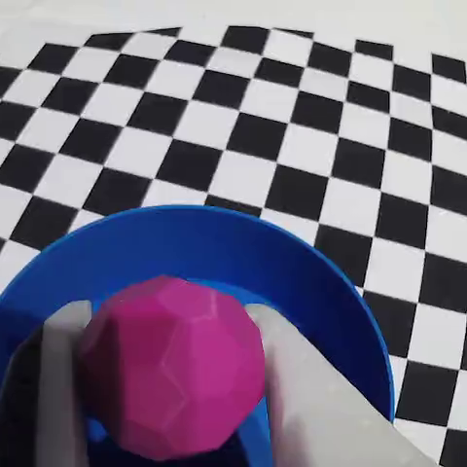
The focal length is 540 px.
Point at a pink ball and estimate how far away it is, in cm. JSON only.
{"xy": [171, 352], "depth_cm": 8.3}
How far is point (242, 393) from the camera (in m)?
0.089
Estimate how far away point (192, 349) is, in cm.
8.3
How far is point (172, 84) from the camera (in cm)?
21.5
